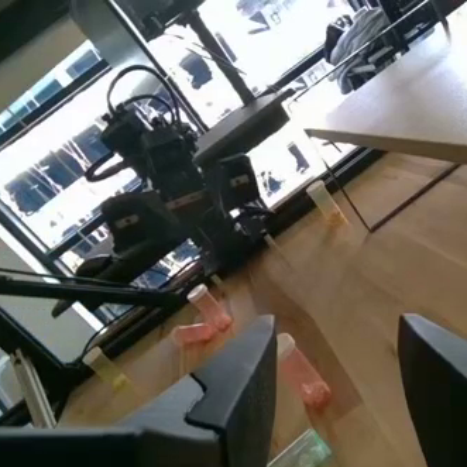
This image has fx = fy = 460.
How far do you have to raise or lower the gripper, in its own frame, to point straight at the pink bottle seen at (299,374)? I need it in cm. 18.8 down
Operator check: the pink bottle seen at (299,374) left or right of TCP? left
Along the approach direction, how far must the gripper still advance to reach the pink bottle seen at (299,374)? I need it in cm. 25.2
